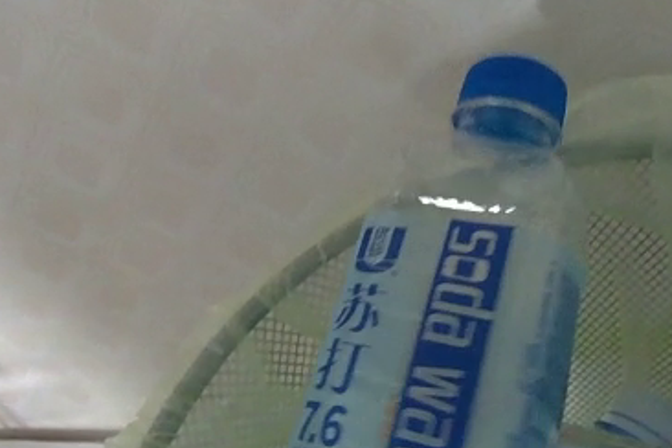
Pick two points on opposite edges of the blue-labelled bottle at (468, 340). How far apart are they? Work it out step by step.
Physical size ≈ 5.7 cm
Edge pixels: (337, 310), (568, 364)
Apparent size = √((568 − 337)² + (364 − 310)²) = 237 px
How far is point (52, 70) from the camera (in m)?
0.31
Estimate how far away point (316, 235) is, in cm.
23.6
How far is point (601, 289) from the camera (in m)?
0.26
